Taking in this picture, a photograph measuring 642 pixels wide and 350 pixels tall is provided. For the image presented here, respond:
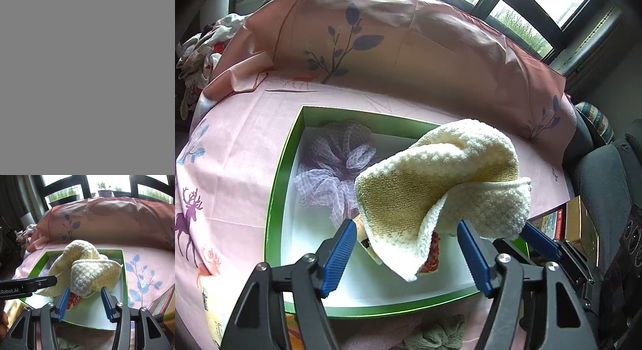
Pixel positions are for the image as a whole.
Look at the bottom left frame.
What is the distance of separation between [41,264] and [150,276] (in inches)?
14.79

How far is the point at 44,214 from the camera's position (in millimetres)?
948

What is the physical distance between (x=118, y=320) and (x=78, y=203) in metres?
0.52

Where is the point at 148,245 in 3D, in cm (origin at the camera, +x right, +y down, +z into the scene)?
(28.7, -8.6, 30.9)

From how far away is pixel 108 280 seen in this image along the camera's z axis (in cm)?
13.8

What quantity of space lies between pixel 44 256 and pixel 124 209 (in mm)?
399

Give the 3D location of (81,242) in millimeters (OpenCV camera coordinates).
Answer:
(-10, -34, 141)

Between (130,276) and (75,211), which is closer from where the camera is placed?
(130,276)

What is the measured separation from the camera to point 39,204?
845 millimetres

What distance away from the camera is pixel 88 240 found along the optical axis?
0.41 metres

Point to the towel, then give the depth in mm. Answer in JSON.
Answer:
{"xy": [86, 272], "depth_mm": 111}

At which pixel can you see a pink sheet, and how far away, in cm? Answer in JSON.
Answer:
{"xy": [113, 222], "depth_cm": 33.9}

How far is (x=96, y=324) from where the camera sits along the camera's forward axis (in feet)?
0.51

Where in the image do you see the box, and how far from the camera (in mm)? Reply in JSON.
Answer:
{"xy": [125, 277], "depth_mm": 159}

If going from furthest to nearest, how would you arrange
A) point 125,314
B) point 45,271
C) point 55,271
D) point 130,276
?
1. point 45,271
2. point 130,276
3. point 55,271
4. point 125,314

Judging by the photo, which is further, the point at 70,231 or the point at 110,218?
the point at 70,231

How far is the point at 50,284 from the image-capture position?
0.411 feet

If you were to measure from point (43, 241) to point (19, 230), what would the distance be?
3.815ft

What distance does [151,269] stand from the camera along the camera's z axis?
22.7 cm

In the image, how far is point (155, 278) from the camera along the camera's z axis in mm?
201
